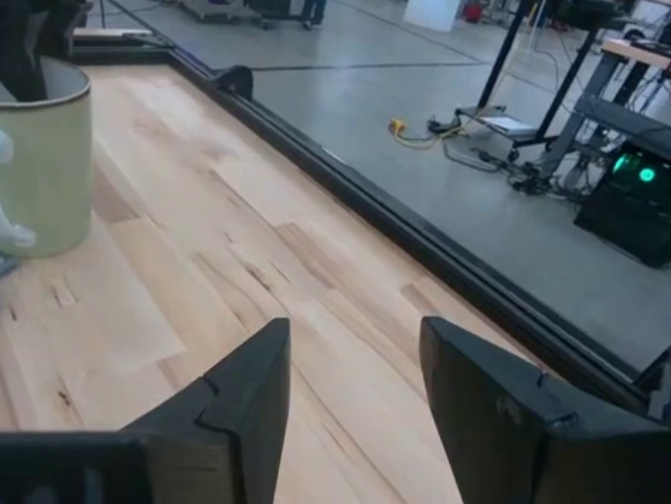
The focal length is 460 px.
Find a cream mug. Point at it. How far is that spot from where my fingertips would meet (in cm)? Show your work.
Where the fingertips would meet: at (356, 332), depth ~ 10.9 cm
Cream mug: at (16, 145), depth ~ 26.8 cm
Forward = object depth - fingertip depth = 26.8 - 10.9 = 15.9 cm
Right of the fingertips ~ -18.4 cm
Down from the fingertips ~ -8.3 cm
Distance = sqrt(forward**2 + right**2 + down**2) = sqrt(15.9**2 + (-18.4)**2 + (-8.3)**2) = 25.7 cm
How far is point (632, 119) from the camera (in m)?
2.324
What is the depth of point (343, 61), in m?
4.147
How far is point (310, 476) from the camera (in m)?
0.247
